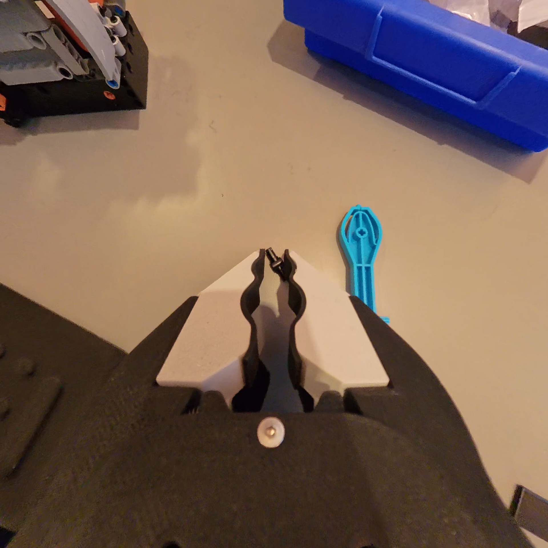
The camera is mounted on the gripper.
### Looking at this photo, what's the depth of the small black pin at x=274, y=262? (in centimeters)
approximately 14.9 cm

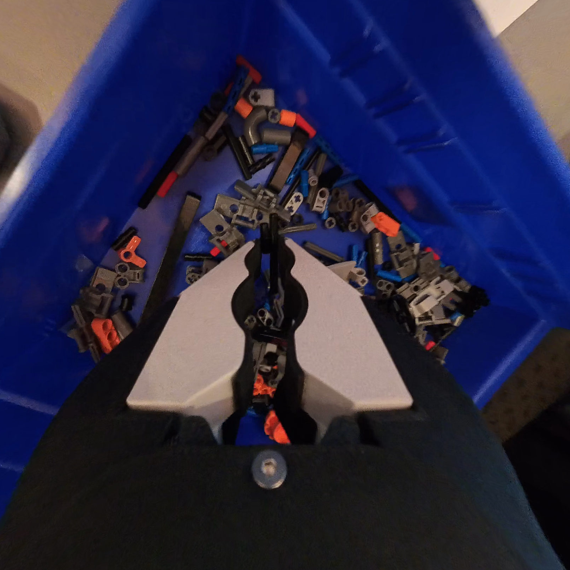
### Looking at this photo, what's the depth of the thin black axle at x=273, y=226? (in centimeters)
approximately 13.9 cm

